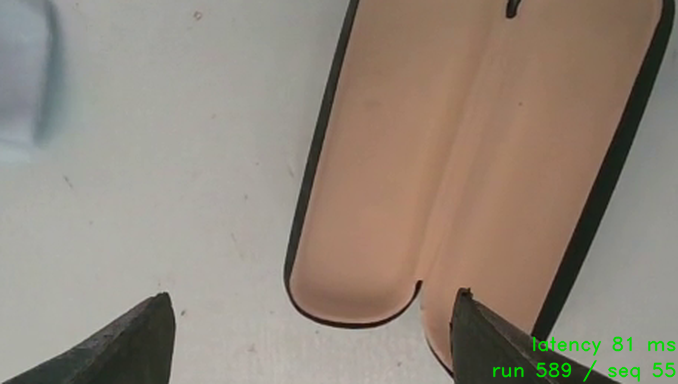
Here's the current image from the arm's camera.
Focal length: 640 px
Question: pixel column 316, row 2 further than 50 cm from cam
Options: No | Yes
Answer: No

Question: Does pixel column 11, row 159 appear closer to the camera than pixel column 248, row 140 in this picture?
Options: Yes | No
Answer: No

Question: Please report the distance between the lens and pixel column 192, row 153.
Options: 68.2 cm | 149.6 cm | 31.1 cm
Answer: 31.1 cm

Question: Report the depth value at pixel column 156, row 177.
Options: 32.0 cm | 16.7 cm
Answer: 32.0 cm

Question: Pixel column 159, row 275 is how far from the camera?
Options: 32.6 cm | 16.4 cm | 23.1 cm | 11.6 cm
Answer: 32.6 cm

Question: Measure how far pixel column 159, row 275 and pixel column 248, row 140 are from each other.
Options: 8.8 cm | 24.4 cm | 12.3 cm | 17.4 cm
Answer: 8.8 cm

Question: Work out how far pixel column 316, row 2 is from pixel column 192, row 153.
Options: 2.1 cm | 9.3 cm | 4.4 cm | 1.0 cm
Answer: 9.3 cm

